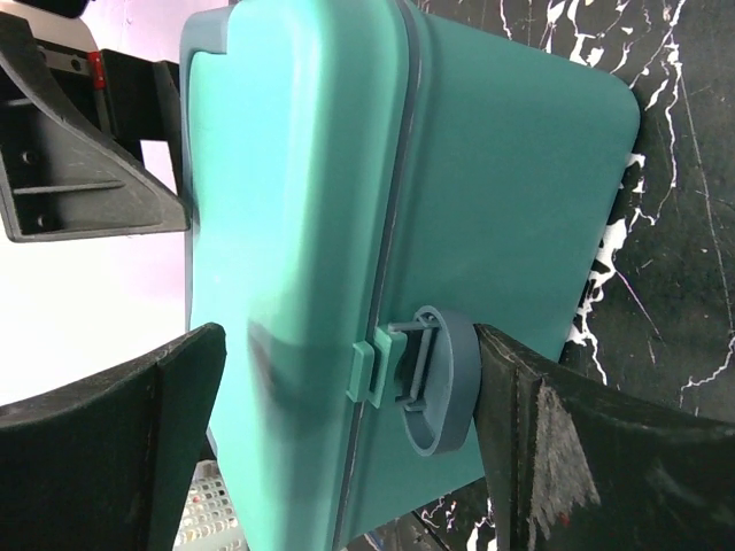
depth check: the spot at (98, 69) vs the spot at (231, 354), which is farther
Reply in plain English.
The more distant is the spot at (98, 69).
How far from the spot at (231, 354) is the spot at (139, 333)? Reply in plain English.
Roughly 25.3 in in a straight line.
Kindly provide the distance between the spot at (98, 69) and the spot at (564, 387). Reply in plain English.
Somewhere around 11.2 in.
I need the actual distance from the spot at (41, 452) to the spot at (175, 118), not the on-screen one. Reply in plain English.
That's roughly 10.6 in.
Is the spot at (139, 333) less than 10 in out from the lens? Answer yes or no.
No.
